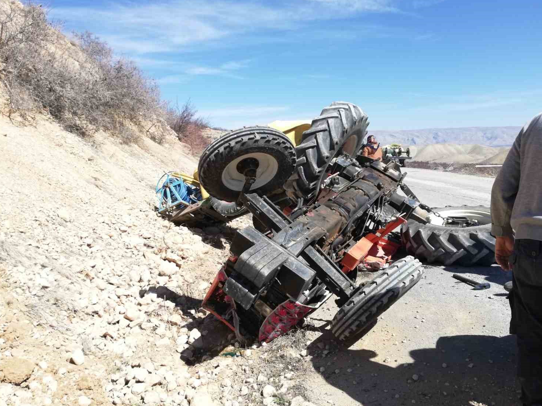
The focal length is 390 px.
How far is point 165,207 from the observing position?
17.8ft

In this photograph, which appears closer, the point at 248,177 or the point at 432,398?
the point at 432,398

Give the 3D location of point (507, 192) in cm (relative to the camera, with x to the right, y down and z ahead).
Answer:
(131, -6, 216)

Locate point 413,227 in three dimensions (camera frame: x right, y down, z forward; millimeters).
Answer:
(1892, 321, 5179)

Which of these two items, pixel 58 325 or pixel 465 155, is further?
pixel 465 155

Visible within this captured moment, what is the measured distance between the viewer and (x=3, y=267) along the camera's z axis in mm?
3034

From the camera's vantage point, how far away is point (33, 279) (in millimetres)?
3101

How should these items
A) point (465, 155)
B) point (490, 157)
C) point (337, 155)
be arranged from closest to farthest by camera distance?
point (337, 155), point (490, 157), point (465, 155)

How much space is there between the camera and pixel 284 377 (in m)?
2.72

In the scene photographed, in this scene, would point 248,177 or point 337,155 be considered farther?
point 337,155

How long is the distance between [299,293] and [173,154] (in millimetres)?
8560

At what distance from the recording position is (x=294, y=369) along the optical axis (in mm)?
2797

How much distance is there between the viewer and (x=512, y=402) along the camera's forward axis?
2316 millimetres

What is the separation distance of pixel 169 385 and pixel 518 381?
2234 millimetres

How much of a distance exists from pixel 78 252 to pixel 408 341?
3064 millimetres

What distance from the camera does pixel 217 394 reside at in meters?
2.62

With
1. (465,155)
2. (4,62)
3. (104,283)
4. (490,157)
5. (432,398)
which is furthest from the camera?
(465,155)

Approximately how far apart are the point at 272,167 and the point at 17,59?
5693mm

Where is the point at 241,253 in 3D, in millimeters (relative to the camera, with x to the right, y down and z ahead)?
(-219, 373, 2897)

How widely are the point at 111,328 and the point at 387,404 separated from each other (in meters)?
2.16

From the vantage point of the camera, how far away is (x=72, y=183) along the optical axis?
4.91m

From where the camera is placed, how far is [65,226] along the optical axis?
13.0ft

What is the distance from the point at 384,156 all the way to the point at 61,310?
4964 millimetres
